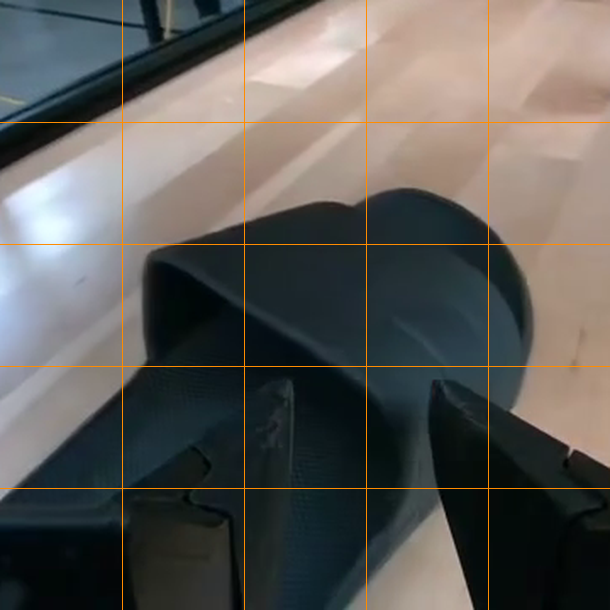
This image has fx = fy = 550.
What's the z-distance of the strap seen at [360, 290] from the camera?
142 millimetres

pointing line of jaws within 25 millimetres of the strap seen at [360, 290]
yes

